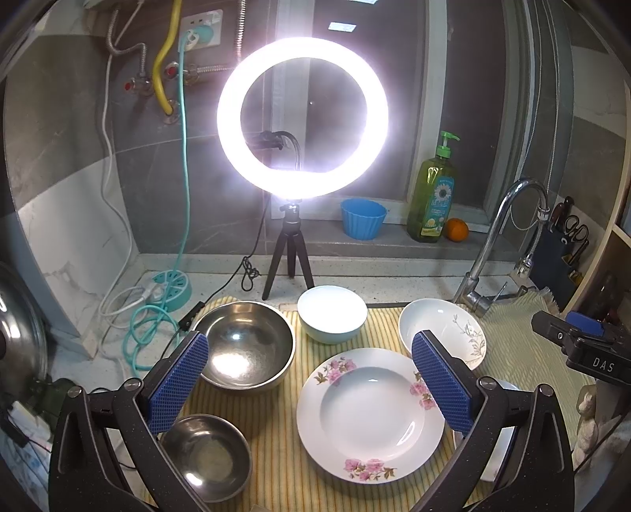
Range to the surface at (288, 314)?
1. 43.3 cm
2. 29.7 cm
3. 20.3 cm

1. 43.3 cm

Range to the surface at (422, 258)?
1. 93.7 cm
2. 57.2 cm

2. 57.2 cm

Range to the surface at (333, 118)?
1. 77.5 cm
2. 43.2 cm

2. 43.2 cm

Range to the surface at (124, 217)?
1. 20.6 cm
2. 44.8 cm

2. 44.8 cm

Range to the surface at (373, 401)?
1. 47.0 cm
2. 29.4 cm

2. 29.4 cm

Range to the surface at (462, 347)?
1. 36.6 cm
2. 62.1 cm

1. 36.6 cm

